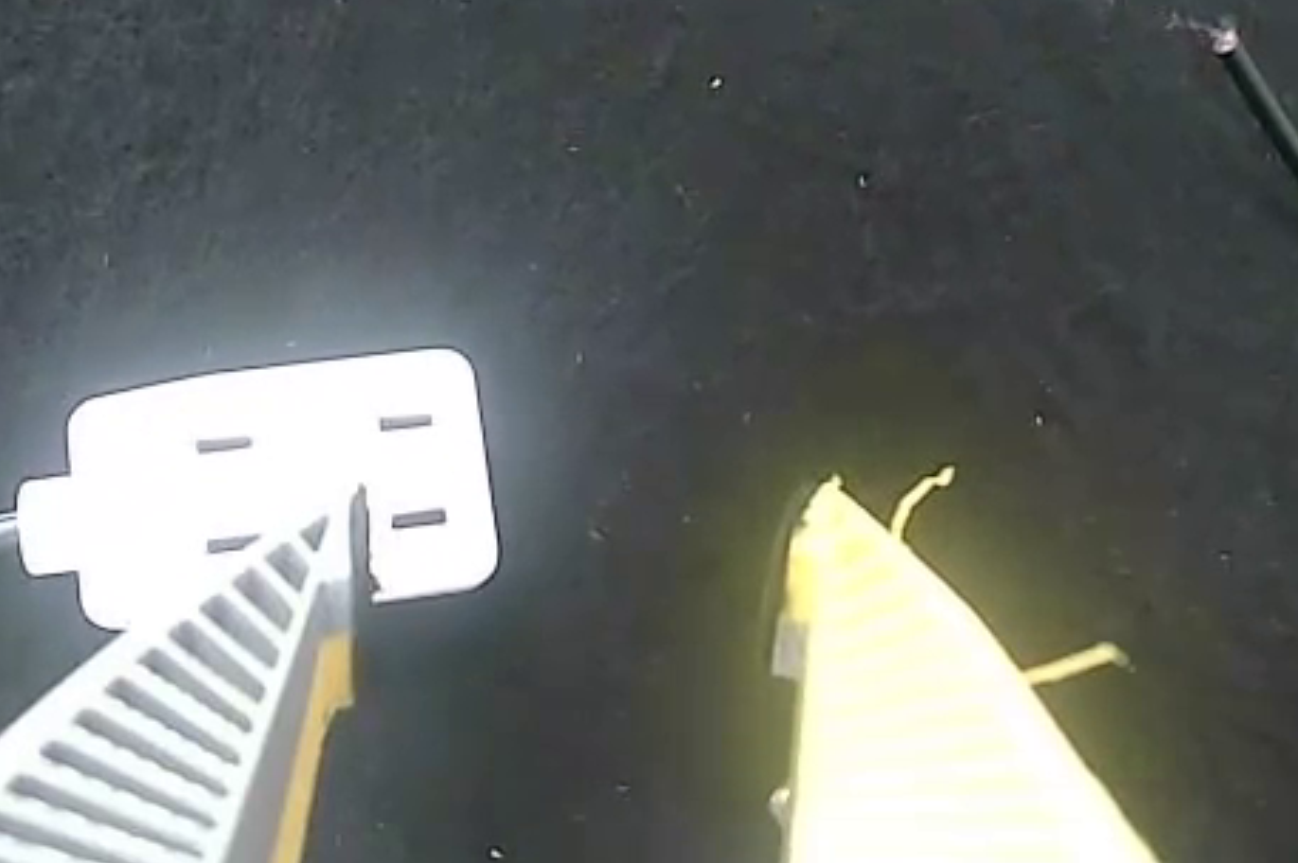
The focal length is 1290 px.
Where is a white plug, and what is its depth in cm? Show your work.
Position in the image: (188, 466)
Endpoints: (17, 518), (485, 466)
Size in pixels = √((485 - 17)² + (518 - 466)²) = 471 px
Actual size ≈ 6.0 cm
Distance = focal length · actual size / size in pixels = 1290 · 6.0 / 471 = 16.4 cm
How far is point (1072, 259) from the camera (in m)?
0.209
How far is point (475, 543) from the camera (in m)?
0.162
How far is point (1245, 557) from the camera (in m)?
0.201
